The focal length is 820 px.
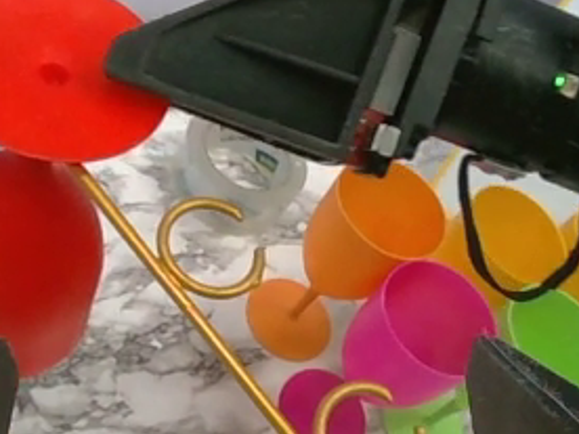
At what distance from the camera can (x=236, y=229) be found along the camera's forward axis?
0.698 meters

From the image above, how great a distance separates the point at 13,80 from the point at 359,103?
106 mm

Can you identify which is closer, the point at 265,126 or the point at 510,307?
the point at 265,126

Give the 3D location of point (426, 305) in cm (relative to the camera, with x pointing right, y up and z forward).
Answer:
(9.2, -6.0, 55.4)

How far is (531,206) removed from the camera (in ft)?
2.031

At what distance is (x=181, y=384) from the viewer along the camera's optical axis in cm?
59.6

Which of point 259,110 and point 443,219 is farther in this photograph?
point 443,219

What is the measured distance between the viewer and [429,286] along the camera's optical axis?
1.799 ft

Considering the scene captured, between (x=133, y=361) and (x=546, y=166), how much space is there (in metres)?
0.386

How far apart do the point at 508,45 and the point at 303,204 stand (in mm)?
490

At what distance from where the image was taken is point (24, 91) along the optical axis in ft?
0.823

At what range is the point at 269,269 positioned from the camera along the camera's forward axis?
0.690m

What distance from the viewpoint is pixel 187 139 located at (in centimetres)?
67.5

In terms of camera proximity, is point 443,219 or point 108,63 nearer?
point 108,63

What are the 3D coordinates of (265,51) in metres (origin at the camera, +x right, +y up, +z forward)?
(-0.007, 0.051, 0.255)

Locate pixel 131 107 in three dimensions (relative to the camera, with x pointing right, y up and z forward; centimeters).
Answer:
(-5.0, 3.4, 26.2)

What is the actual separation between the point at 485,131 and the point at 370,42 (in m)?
0.051

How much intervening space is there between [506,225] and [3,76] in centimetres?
45.2

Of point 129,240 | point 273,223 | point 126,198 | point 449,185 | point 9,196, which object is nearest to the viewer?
point 129,240

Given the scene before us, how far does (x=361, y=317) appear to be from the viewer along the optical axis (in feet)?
1.716

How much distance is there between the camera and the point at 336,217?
53.3 centimetres

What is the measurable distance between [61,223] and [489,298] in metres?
0.343

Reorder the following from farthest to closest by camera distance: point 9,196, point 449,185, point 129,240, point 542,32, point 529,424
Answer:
point 449,185
point 9,196
point 542,32
point 129,240
point 529,424
